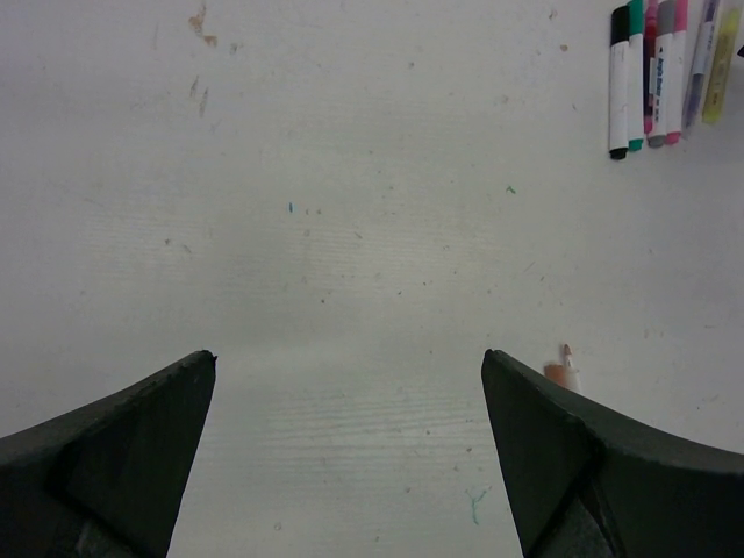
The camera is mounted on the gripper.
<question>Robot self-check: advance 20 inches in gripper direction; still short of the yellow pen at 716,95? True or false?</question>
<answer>False</answer>
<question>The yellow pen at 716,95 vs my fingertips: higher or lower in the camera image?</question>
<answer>Higher</answer>
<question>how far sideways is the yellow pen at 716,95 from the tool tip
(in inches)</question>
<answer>right 11.7</answer>
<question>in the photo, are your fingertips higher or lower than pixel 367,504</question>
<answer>Higher</answer>
